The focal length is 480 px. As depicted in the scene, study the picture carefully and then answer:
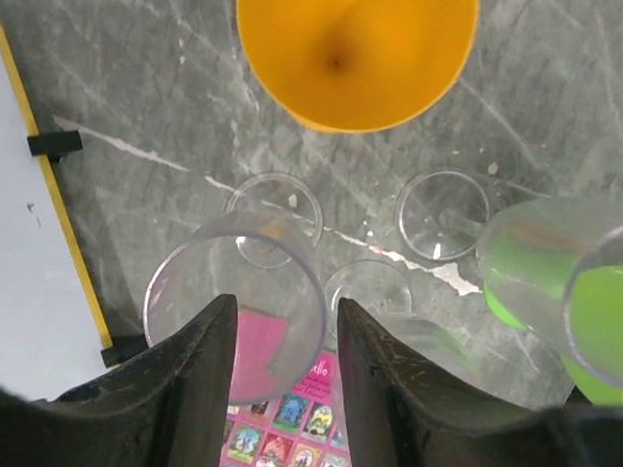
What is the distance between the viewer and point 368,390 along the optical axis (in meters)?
0.091

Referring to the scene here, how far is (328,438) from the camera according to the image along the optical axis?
36.5 cm

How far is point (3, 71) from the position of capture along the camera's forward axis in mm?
294

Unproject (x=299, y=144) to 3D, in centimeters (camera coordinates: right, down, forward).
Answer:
(-0.8, -6.2, 33.5)

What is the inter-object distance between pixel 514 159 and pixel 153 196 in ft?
0.836

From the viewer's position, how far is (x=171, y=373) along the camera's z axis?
0.084 meters

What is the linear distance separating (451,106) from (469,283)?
0.417ft

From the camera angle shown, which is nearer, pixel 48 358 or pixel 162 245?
pixel 48 358

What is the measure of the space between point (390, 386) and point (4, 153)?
0.307 metres

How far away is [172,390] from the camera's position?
0.251 feet

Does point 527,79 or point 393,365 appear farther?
point 527,79

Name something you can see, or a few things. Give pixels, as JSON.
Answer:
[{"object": "wine glass", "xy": [233, 269]}]

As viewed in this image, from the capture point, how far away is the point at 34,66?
321 millimetres

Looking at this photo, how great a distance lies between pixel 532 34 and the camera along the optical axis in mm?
329

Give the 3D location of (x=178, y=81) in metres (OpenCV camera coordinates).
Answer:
(-0.091, -0.104, 0.326)

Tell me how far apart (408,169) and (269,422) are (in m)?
0.215

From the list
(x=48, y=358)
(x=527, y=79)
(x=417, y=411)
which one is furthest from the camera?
(x=527, y=79)

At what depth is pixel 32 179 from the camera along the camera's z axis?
0.302 metres
